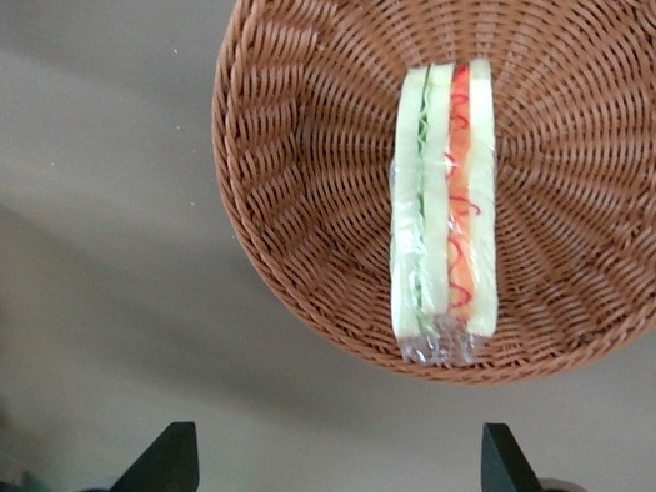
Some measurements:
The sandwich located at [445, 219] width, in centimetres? About 5.0 centimetres.
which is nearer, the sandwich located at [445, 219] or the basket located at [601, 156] The sandwich sits closer.
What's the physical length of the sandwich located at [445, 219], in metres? Approximately 0.159 metres.
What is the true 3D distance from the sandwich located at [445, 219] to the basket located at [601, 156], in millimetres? 123 millimetres
